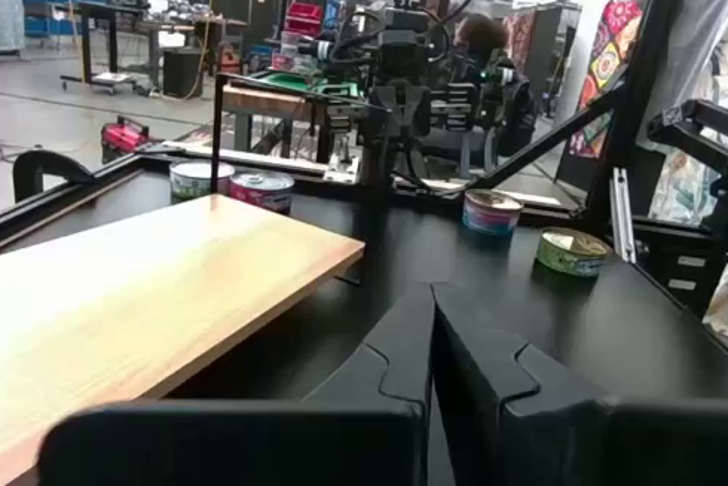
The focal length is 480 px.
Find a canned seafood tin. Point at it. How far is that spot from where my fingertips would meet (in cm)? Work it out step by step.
Where the fingertips would meet: pixel (435, 307), depth ≈ 11.0 cm
Canned seafood tin: pixel (257, 188), depth ≈ 61.8 cm
Ahead = object depth - fingertip depth = 61.8 - 11.0 = 50.8 cm
Right of the fingertips ≈ -18.1 cm
Down from the fingertips ≈ -6.5 cm
Straight-line distance = √(ahead² + right² + down²) = √(50.8² + (-18.1)² + (-6.5)²) = 54.3 cm
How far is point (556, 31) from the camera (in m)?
4.148
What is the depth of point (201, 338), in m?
0.312
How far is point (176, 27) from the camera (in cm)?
421.4
